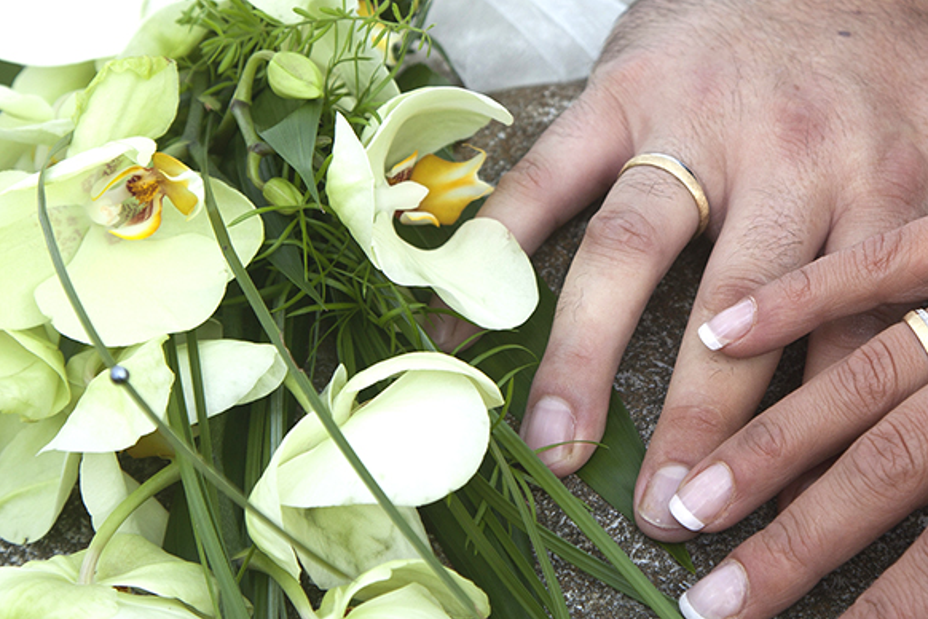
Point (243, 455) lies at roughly 31.4 centimeters from the camera.
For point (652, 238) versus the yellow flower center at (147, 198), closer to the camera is the yellow flower center at (147, 198).
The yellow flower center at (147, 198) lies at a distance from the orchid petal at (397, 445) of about 8.3 centimeters.
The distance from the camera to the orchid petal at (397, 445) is 26.1 centimeters.
